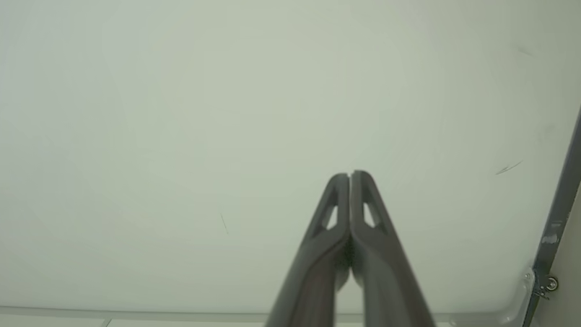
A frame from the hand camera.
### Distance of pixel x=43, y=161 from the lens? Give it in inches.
I'd say 36.5 in.

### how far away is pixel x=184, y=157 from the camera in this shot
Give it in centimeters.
It's about 87.7 cm away.

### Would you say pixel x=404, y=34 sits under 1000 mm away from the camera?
Yes.

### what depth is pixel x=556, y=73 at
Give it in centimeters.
It's about 68.0 cm away.

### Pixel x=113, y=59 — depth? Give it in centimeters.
About 78.2 cm.

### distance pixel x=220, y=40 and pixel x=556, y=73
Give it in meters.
Around 0.676 m, point to point.

